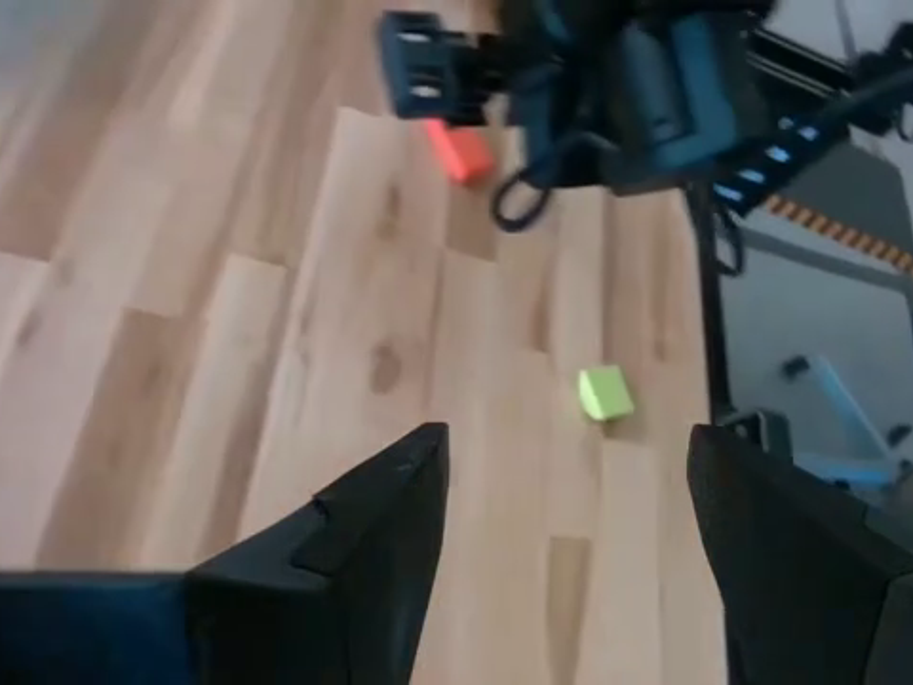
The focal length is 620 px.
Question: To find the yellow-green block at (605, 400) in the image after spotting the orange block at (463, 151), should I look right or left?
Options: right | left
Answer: right

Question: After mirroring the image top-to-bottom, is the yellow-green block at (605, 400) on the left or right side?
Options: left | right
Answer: right

